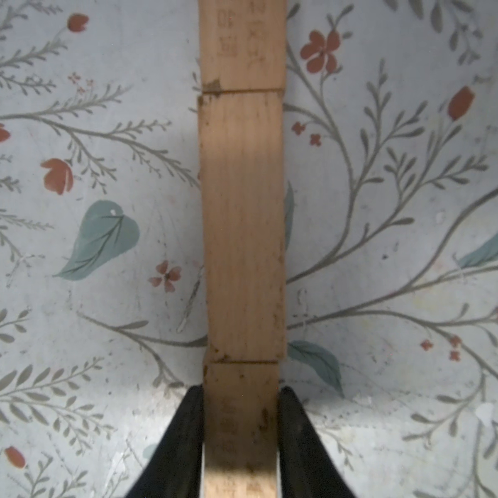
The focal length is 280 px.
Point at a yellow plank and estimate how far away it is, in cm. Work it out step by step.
Pixel: (241, 26)
Edges: (200, 46), (285, 46)
Apparent size = 285 − 200 = 85 px
Real size ≈ 2.4 cm
Distance from the camera = focal length × real size / apparent size = 280 × 2.4 / 85 = 7.9 cm
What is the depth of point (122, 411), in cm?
10.8
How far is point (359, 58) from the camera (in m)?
0.090
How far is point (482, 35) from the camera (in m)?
0.088
